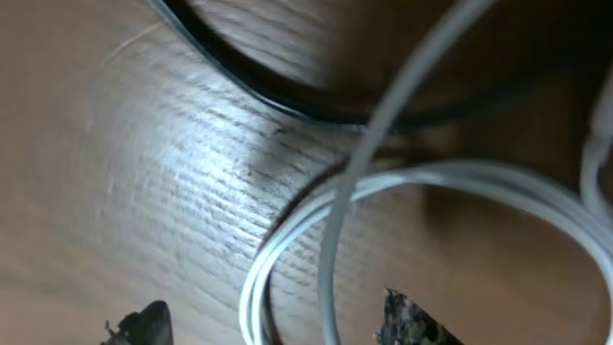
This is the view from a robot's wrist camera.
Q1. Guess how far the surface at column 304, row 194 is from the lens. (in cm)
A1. 11.5 cm

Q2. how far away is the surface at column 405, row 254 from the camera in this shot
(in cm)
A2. 11.8 cm

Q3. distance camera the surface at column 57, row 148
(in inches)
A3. 4.8 in

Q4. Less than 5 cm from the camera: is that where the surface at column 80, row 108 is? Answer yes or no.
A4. No

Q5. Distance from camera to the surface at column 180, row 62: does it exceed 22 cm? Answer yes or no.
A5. No

